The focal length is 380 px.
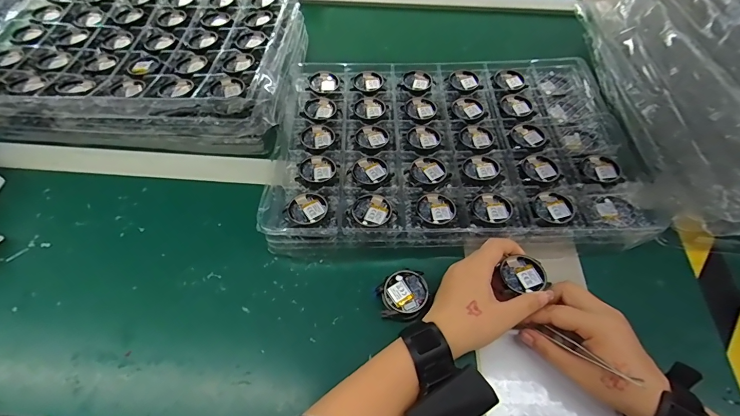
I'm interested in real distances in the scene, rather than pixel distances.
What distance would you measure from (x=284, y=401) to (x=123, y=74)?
1.597ft

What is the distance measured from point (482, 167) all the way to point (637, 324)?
0.786 ft

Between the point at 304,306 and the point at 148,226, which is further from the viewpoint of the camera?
the point at 148,226

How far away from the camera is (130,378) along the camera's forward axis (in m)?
0.372

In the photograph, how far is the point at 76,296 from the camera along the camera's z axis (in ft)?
1.361

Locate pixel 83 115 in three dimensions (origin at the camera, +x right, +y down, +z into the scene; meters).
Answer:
(-0.377, -0.121, 0.496)

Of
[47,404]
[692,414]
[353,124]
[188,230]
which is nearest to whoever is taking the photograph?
[692,414]

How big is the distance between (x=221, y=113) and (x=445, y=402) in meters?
0.420

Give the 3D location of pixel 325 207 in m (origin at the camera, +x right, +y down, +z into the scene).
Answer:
(-0.050, 0.000, 0.426)

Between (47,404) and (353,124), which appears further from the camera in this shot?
(353,124)

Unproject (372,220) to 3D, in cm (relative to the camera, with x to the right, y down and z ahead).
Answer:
(0.3, 1.3, 41.6)

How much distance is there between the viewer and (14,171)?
1.662 ft

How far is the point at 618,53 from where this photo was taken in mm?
551

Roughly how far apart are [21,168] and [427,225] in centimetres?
54.7

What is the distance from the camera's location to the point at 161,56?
1.817 feet

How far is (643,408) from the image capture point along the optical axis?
31.0cm

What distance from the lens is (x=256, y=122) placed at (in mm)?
494

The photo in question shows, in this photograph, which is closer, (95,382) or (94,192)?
(95,382)

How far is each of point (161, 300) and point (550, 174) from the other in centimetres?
46.9

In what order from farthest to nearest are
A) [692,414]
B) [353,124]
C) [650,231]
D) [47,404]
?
[353,124] → [650,231] → [47,404] → [692,414]

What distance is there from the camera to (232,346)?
39.0 cm

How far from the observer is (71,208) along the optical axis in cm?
47.4

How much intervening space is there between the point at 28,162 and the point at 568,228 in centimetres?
69.9
